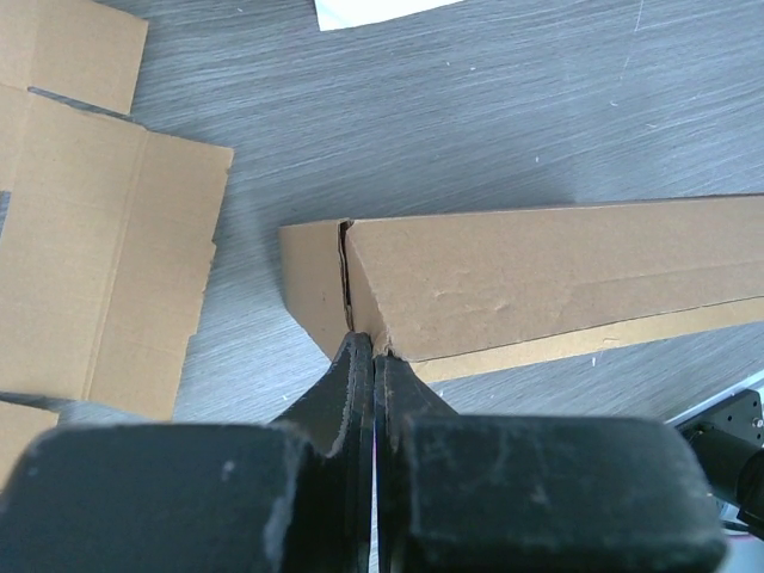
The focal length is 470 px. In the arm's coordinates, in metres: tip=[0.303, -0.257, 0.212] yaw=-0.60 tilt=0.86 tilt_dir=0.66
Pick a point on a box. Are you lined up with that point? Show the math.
Box: pixel (108, 250)
Where the gripper would land if it went straight down: (290, 299)
Offset right in the picture ≈ -0.110 m
Offset up in the picture ≈ 0.033 m
Picture right, in the arm's axes = (cos(yaw), sin(yaw)) = (cos(-0.60), sin(-0.60)) = (0.825, -0.565)
Picture up, in the arm's axes = (-sin(yaw), cos(yaw)) = (0.565, 0.825)
Move = offset right * picture right + offset up * picture up = -0.110 * (0.825, -0.565) + 0.033 * (0.565, 0.825) = (-0.072, 0.089) m
Goal = tip + move = (0.303, -0.257) + (-0.072, 0.089) = (0.231, -0.168) m
Length of the move = sqrt((-0.072)^2 + 0.089^2) = 0.114 m
Lined up (within 0.02 m)? 0.114 >= 0.02, so no
